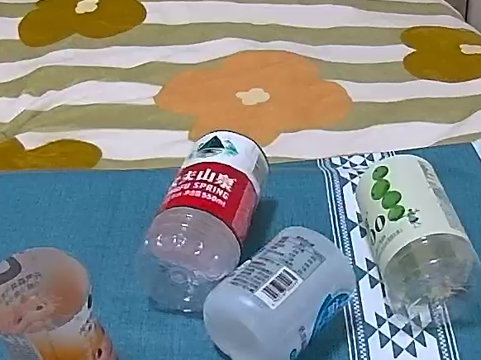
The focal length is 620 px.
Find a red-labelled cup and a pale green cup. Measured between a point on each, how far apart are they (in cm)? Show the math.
Red-labelled cup: at (206, 227), depth ≈ 37.0 cm
Pale green cup: at (416, 235), depth ≈ 35.6 cm
Gap across the image ≈ 12.5 cm
Depth gap = 37.0 - 35.6 = 1.4 cm
Straight-line distance = √(gap across the image² + depth gap²) = √(12.5² + 1.4²) = 12.6 cm
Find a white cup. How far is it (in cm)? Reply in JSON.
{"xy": [280, 301], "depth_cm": 32.7}
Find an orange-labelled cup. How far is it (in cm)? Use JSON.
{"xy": [53, 334], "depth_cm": 28.7}
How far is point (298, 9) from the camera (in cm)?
110.6
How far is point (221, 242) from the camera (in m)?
0.374
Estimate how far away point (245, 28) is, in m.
1.052
